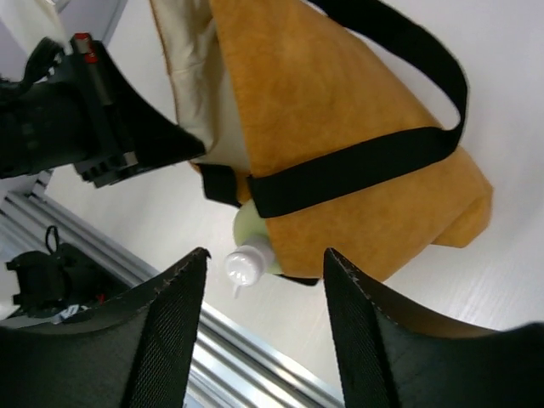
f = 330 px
Q1. The surface at (x=285, y=226) — depth (mm)?
A1. 250

Q2. Tell me: the surface at (x=542, y=214) or the surface at (x=184, y=393), which is nearer the camera?
A2. surface at (x=184, y=393)

Q3. Estimate the distance from the camera to the surface at (x=368, y=159). (Unit: mm)
A3. 234

Q4. Could you estimate how far the surface at (x=521, y=226) is from the camera (mm)?
A4. 370

Q5. What's the z-distance of the surface at (x=98, y=252) from the camera (mm)?
A5. 584

